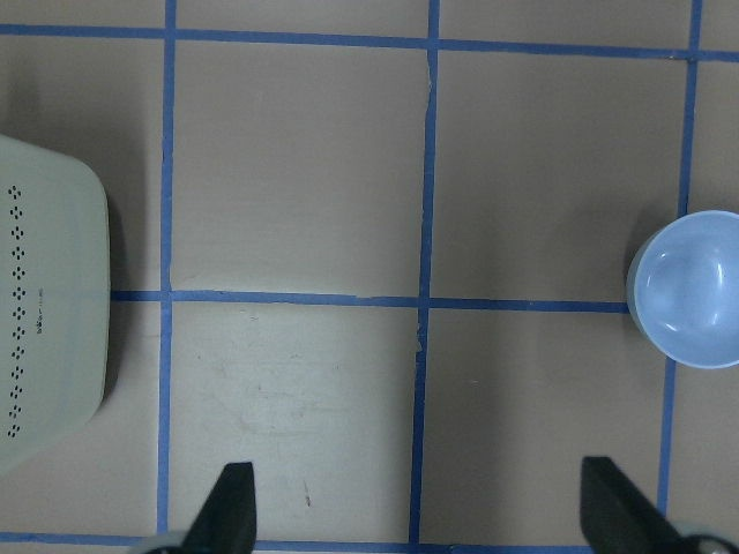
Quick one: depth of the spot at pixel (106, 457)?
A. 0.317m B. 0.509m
B. 0.509m
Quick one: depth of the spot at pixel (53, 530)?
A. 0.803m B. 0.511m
B. 0.511m
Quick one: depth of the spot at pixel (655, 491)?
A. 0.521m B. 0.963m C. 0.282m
A. 0.521m
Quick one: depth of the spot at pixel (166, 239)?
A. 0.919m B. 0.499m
B. 0.499m
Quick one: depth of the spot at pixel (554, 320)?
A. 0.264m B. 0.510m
B. 0.510m
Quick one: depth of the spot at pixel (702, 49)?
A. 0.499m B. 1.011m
A. 0.499m
